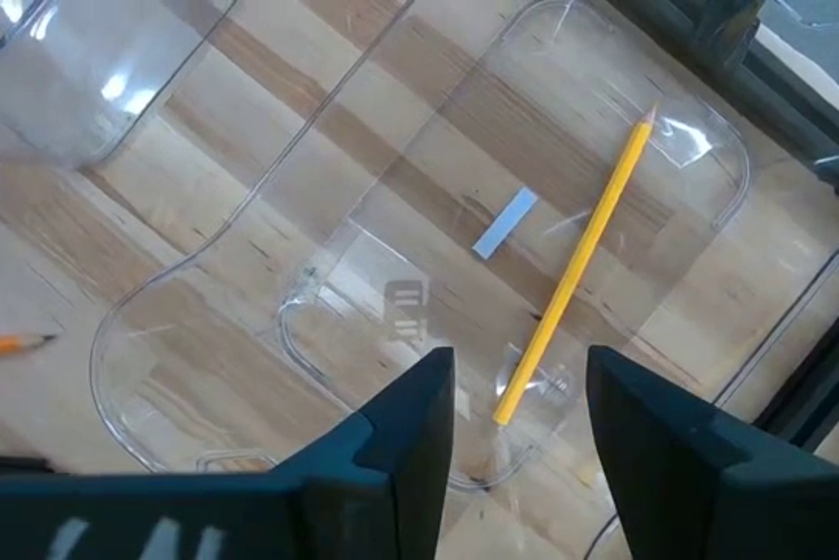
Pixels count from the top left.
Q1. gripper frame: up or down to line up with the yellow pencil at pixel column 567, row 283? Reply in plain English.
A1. In gripper coordinates, pointing straight at the yellow pencil at pixel column 567, row 283 requires the gripper to move down.

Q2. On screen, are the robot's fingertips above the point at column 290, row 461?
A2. Yes.

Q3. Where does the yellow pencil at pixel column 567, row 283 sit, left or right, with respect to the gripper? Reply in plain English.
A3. To bring the tool in line with the yellow pencil at pixel column 567, row 283, nudge it right.

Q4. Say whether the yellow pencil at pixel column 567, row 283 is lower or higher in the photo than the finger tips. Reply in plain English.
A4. In the photo, the yellow pencil at pixel column 567, row 283 appears higher than the finger tips.

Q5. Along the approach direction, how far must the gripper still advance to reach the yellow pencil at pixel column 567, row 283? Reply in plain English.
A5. Ignoring sideways offset, the yellow pencil at pixel column 567, row 283 is ahead of the fingertips along the tool axis by 5.6 in.

